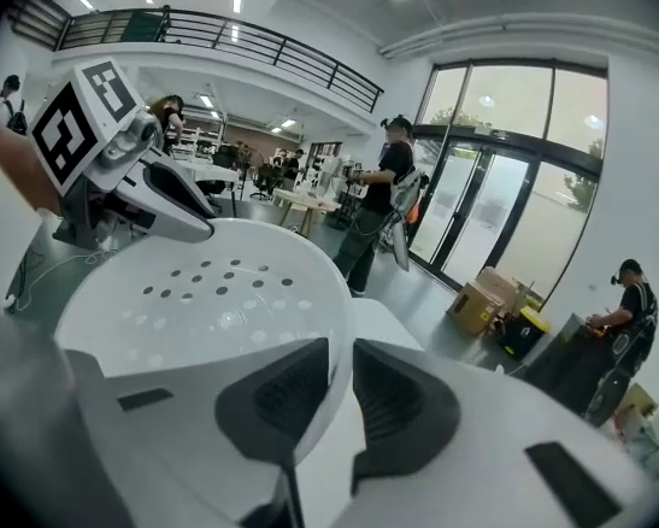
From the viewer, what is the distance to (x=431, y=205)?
9.886ft

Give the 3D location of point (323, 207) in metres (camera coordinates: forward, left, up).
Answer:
(1.637, 0.060, 0.520)

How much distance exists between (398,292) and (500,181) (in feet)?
7.80

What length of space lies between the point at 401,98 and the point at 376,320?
16.243 feet

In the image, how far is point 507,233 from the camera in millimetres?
1918

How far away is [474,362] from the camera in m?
1.32

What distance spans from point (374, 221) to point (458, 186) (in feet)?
7.99

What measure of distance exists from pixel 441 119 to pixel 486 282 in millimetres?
3213

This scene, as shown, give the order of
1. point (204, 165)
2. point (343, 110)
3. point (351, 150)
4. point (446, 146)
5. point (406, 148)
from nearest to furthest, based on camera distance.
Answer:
point (406, 148)
point (204, 165)
point (446, 146)
point (343, 110)
point (351, 150)

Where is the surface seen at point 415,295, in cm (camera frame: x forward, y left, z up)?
(221.9, -111.5, -43.1)

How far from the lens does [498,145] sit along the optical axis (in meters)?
1.83

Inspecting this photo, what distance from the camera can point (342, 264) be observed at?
1.62 metres

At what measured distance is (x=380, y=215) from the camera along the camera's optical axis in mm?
1330

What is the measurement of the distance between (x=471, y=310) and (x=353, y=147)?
4815mm

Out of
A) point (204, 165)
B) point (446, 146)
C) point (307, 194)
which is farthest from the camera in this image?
point (446, 146)

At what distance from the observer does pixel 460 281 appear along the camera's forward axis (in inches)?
102.15

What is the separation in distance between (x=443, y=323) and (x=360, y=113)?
4.56m

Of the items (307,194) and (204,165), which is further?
(204,165)

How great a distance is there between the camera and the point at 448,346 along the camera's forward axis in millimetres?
1487

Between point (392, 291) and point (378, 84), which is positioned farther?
point (378, 84)

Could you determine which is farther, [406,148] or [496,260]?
[496,260]

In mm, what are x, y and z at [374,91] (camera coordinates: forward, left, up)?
(3374, -1054, 4361)

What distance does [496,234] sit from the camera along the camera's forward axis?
206.4 centimetres
